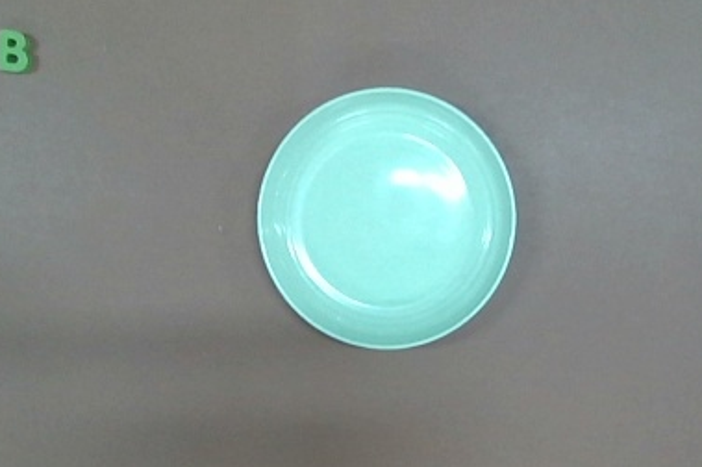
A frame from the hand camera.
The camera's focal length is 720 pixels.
Query: Grasp planning: width of the mint plate @ column 388, row 217? A rough figure will do.
Result: 8 inches.
Query: How far does the mint plate @ column 388, row 217 lie from the point of view of this shot? A rough figure will do.
Result: 22 inches.
